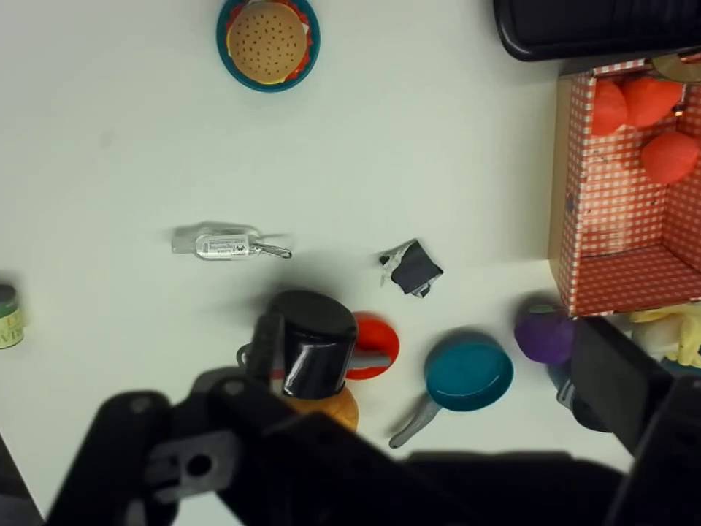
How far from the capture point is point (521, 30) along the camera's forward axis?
52.7 centimetres

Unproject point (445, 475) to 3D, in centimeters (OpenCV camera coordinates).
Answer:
(1.6, 3.6, 9.2)

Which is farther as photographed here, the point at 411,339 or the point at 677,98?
the point at 411,339

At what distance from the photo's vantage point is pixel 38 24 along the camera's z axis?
0.486 metres

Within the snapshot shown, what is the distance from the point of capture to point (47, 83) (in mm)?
510

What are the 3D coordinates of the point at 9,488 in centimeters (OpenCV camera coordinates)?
(-114.8, 75.8, 174.2)

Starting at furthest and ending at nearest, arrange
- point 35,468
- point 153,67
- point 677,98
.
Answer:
point 35,468 > point 677,98 > point 153,67

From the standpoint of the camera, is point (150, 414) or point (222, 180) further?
point (222, 180)

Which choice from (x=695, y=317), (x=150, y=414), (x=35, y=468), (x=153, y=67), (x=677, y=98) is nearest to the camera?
(x=150, y=414)

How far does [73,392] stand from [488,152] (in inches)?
23.83

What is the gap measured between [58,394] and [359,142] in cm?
51.4

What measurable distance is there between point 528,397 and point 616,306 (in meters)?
0.225

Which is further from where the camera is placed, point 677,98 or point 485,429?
point 485,429

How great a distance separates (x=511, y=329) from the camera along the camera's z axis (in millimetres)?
728

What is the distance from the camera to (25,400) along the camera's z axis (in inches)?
27.24

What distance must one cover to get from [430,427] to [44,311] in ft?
1.796

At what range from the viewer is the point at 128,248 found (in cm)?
60.3

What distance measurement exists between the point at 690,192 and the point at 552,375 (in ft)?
0.938

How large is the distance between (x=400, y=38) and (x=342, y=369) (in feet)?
1.181

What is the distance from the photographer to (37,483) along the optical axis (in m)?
0.765

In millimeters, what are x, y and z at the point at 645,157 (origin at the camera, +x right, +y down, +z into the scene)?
(326, -117, 614)

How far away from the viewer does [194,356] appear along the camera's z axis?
688 millimetres

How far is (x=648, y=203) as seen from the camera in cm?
65.9
